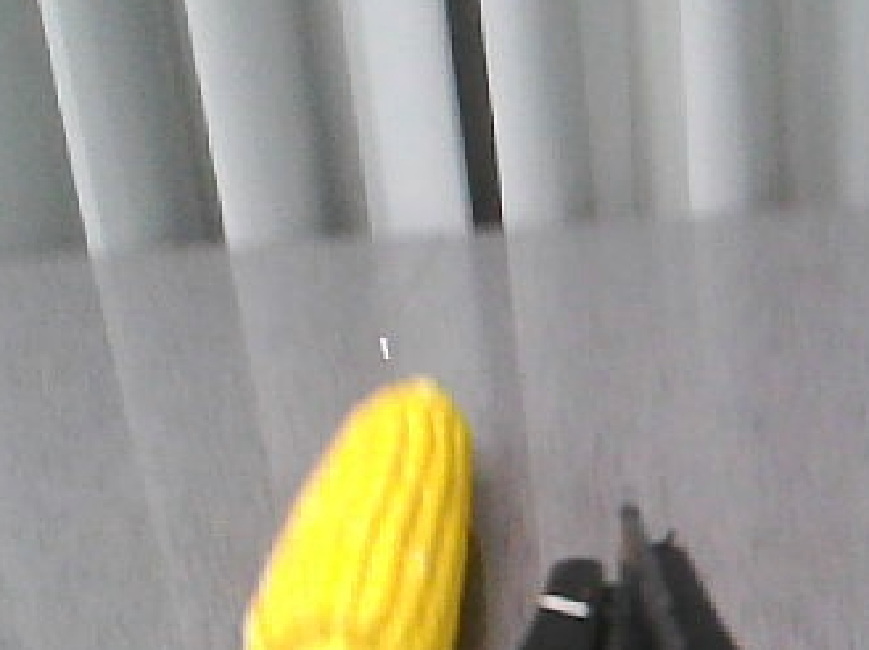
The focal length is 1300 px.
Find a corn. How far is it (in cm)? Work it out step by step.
Location: (360, 590)
Opposite edges: (273, 554), (464, 581)
Size in pixels = √((464 - 273)² + (581 - 554)²) = 193 px
True size ≈ 5.0 cm
Distance from the camera = focal length · true size / size in pixels = 1300 · 5.0 / 193 = 33.7 cm
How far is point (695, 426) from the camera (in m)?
0.490
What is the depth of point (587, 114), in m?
0.785
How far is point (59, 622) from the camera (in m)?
0.393
